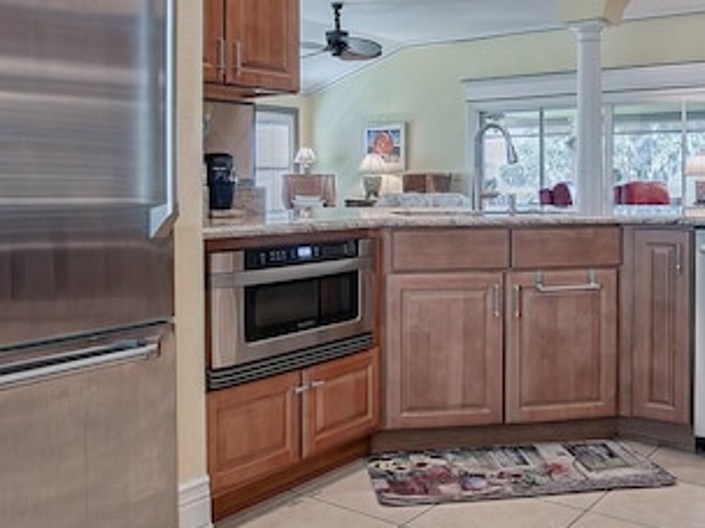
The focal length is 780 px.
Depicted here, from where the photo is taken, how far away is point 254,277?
253 centimetres

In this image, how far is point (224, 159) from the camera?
120 inches

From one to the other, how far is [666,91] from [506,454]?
5.07 meters

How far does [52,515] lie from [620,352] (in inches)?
90.2

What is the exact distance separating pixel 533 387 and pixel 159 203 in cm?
181

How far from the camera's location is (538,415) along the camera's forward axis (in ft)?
10.6

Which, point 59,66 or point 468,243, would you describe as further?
point 468,243

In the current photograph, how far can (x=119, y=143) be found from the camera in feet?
6.65

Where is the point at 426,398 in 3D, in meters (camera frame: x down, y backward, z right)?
(0.53, -3.13, 0.30)

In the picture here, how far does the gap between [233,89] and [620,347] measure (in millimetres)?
1916

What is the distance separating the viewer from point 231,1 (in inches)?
106

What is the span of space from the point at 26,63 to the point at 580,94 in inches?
124

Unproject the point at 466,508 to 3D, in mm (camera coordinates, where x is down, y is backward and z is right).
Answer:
(811, -2671, 389)

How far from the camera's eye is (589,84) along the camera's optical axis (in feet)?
13.6

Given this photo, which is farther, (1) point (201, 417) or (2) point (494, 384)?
(2) point (494, 384)

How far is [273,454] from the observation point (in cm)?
268

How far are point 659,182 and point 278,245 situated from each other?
5.59m

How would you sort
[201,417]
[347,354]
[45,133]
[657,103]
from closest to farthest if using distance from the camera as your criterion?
[45,133] → [201,417] → [347,354] → [657,103]

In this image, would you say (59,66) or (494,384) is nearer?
(59,66)

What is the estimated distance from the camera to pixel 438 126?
9042 mm

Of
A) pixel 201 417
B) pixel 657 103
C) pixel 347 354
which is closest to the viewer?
pixel 201 417

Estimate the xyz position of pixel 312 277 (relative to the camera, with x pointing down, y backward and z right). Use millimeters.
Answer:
(43, -2776, -132)

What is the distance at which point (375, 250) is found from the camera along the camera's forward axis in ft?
9.97
